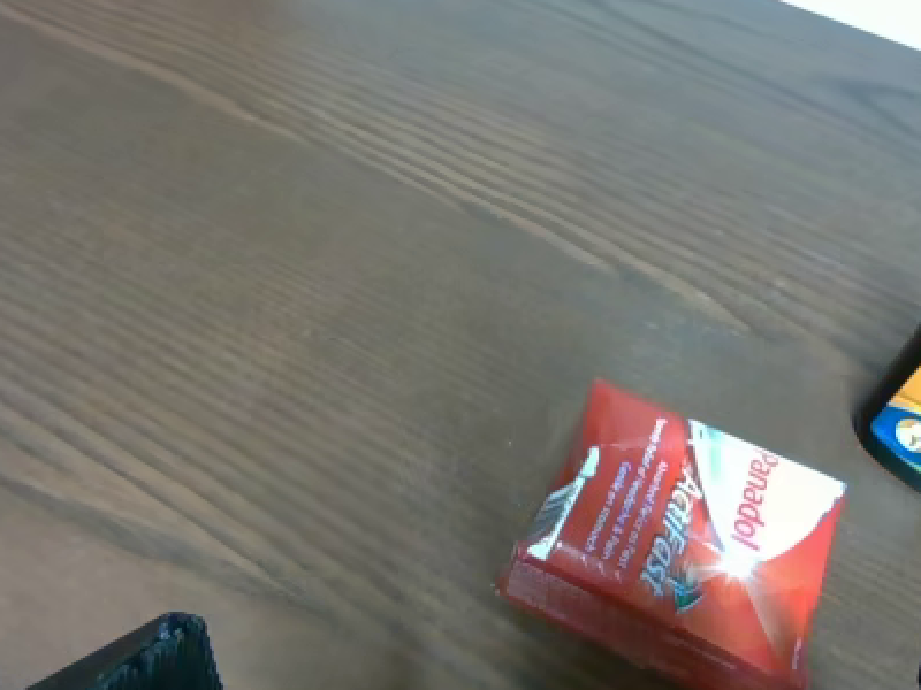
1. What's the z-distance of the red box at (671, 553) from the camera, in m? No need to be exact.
Its depth is about 0.20 metres.
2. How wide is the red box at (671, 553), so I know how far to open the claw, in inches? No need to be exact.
It's about 3 inches across.
